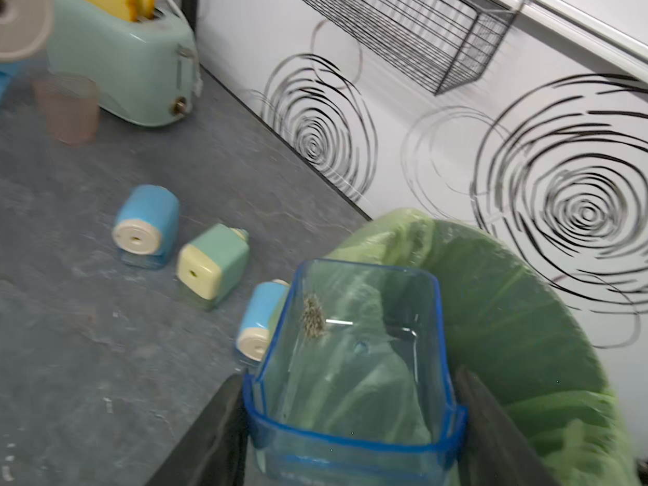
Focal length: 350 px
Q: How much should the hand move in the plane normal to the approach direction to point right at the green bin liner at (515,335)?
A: right by 153 millimeters; down by 171 millimeters
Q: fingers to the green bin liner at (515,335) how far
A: roughly 290 millimeters
